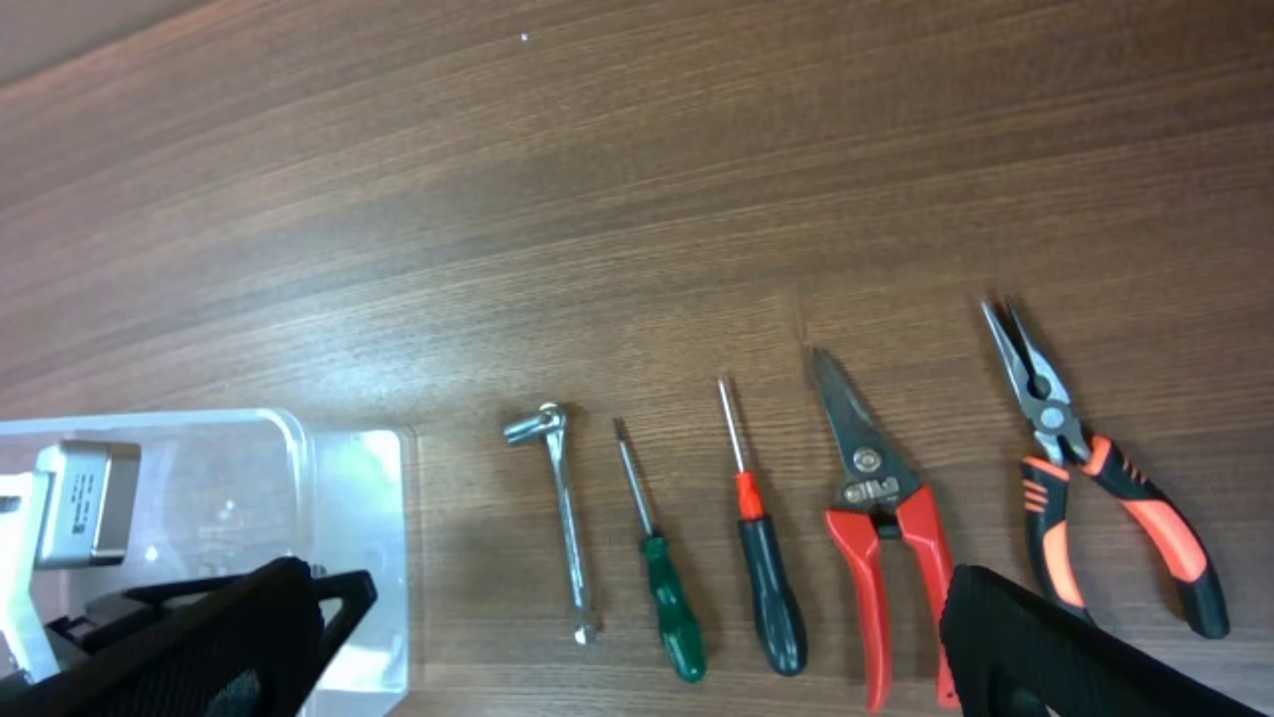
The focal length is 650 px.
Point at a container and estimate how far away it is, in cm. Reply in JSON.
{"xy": [267, 486], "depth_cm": 41.6}
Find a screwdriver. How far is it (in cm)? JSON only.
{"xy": [777, 610], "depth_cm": 30.8}
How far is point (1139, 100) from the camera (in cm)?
29.7
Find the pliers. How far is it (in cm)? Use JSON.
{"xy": [882, 500], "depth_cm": 30.4}
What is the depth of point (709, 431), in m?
0.34
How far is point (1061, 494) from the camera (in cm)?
28.1
